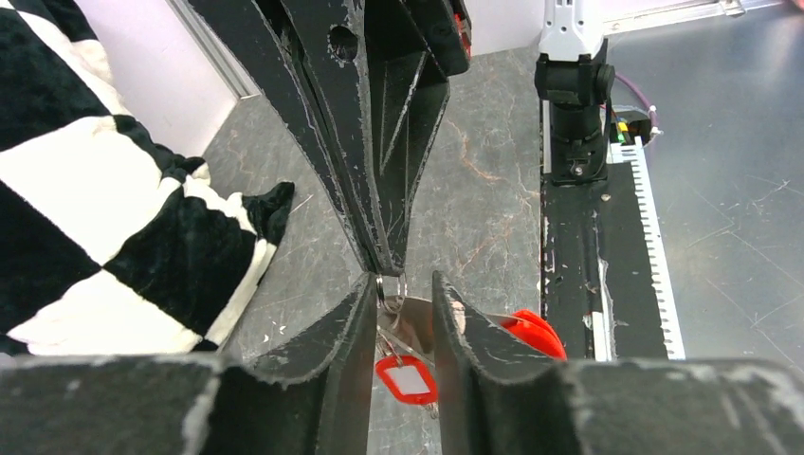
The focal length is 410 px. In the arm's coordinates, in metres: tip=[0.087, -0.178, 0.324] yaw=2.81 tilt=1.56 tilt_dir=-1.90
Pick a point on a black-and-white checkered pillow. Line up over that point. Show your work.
Black-and-white checkered pillow: at (135, 255)
Where the gripper would land: (403, 279)
Error right in the image: about -0.377 m
Error up in the image: about 0.194 m
Image right, in the arm's axes = (cos(yaw), sin(yaw)) = (cos(2.81), sin(2.81)) = (-0.946, 0.326)
Image up, in the arm's axes = (-sin(yaw), cos(yaw)) = (-0.326, -0.946)
Move = error right * image right + error up * image up = -0.377 * (-0.946, 0.326) + 0.194 * (-0.326, -0.946) = (0.293, -0.306) m
New position = tip + move = (0.087, -0.178) + (0.293, -0.306) = (0.380, -0.484) m
Distance to move = sqrt(0.293^2 + (-0.306)^2) = 0.424 m
Lined up before the move (within 0.02 m)? 0.424 >= 0.02, so no
